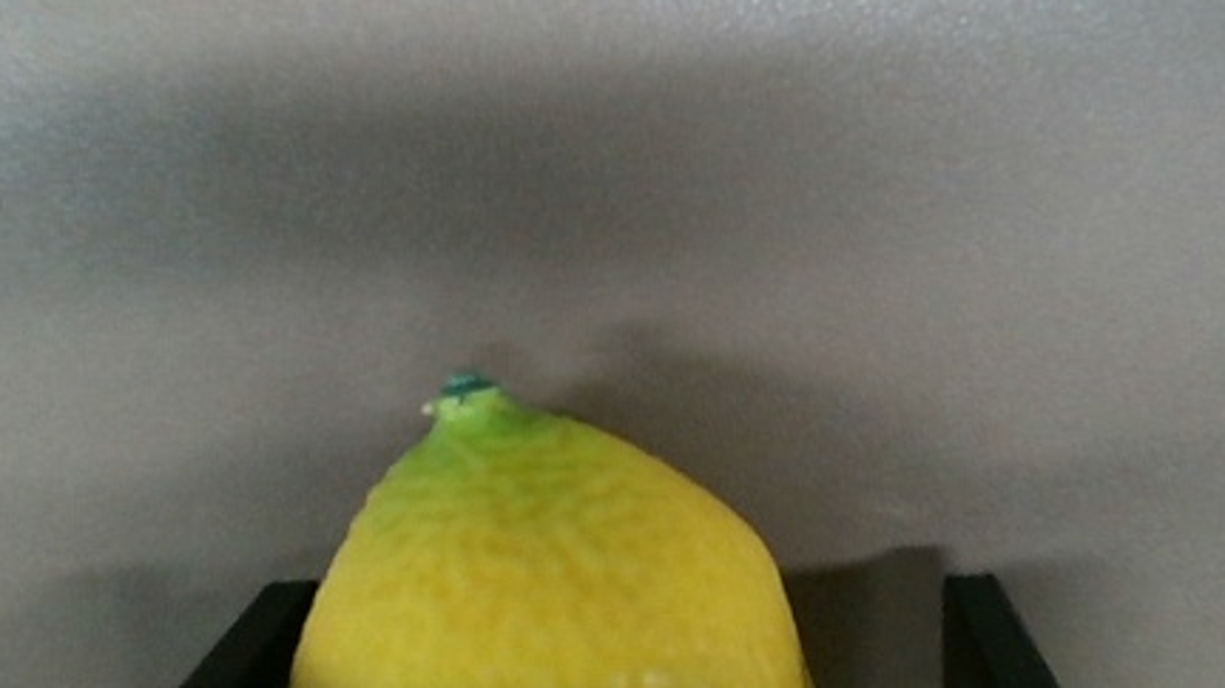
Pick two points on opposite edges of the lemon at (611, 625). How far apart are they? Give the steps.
Actual size ≈ 5.3 cm
Edges: (305, 625), (794, 625)
Size in pixels = 794 − 305 = 489 px
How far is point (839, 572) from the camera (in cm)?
15.3
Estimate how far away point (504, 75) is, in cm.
14.3
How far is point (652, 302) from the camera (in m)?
0.147
